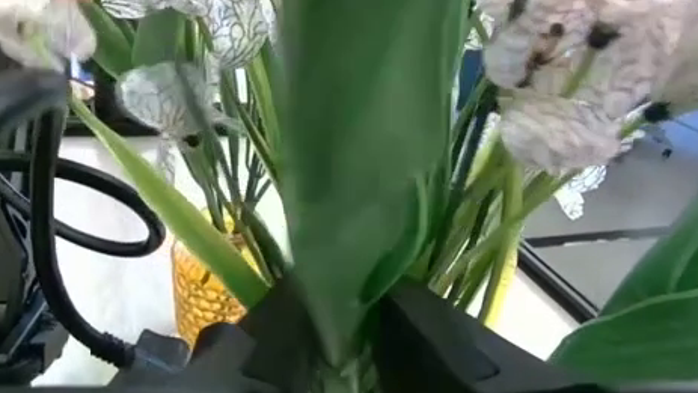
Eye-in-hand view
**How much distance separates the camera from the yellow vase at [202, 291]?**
Around 29.6 cm.

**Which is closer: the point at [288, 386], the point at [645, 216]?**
The point at [288, 386] is in front.

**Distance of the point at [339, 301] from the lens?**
It's roughly 8.6 cm from the lens.

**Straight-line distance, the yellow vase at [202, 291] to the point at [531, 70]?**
It comes to 25.6 cm.

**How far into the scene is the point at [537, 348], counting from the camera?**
Depth: 43.4 cm.

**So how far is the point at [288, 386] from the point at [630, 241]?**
I get 284.5 cm.

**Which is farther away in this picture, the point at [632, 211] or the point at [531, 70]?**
The point at [632, 211] is more distant.

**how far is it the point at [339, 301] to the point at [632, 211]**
~314.3 cm

